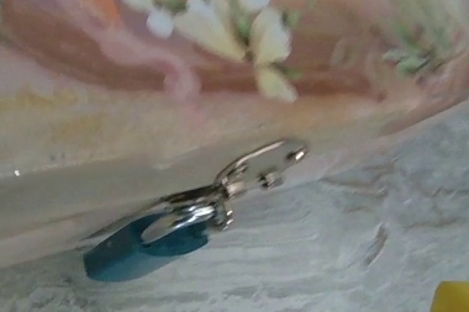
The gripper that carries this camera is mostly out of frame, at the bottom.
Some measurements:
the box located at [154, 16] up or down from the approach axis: up
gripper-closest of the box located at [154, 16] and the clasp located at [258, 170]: the clasp
